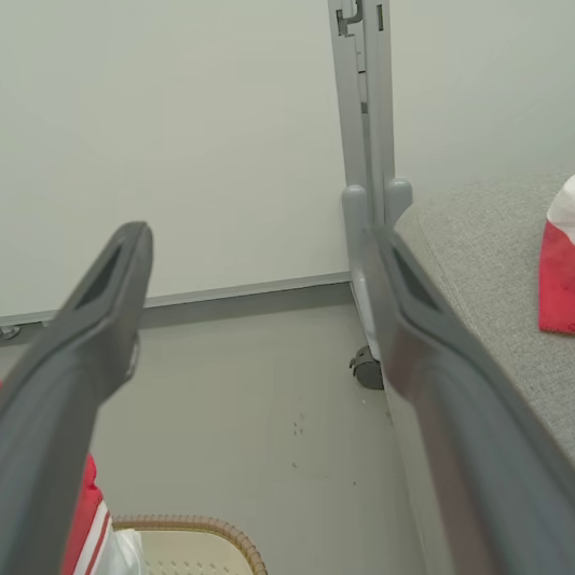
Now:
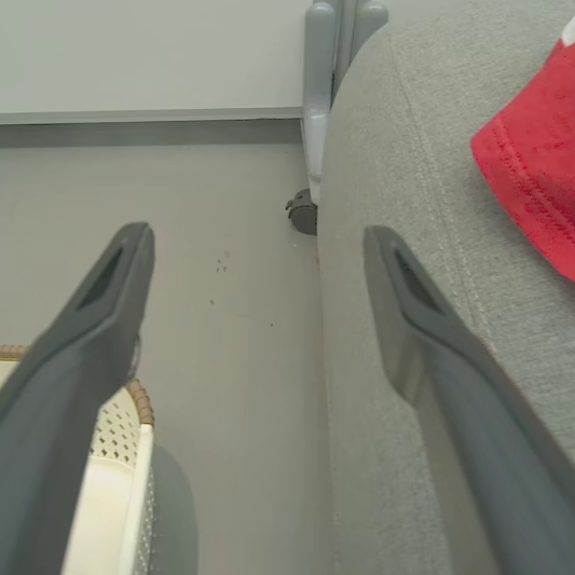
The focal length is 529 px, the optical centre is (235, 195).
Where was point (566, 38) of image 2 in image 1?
[549, 213]
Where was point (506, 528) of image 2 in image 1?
on the gripper
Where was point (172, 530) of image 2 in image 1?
out of view
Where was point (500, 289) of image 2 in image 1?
[538, 412]
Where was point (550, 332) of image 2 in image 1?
out of view
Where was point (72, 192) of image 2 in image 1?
[150, 371]
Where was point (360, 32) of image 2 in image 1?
[390, 204]
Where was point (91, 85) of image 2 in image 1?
[162, 272]
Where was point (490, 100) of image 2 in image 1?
[504, 263]
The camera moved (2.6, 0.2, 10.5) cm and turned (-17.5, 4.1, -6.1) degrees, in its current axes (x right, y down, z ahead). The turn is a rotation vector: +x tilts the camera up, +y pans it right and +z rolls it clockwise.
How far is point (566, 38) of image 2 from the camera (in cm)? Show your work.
Same point in image 1: (549, 213)
Lens distortion: small
Corrected for the turn = (549, 213) rotated by (17.5, -4.1, 6.1) degrees = (512, 82)
Parallax in x = 512 - 566 = -54 px
Pixels from centre = 512 - 235 = 277 px
Depth = (focal length · move right - pixels from centre · move ahead) / parallax = (529 · 2.6 - 277 · 10.5) / (-54) = (1375.4 - 2908.5) / (-54) = -1533.1 / (-54) = 28.4 cm
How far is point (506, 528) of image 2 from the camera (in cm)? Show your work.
Same point in image 1: it moves with the camera, so can't triangulate
Depth by eye ≈ 5.6 cm
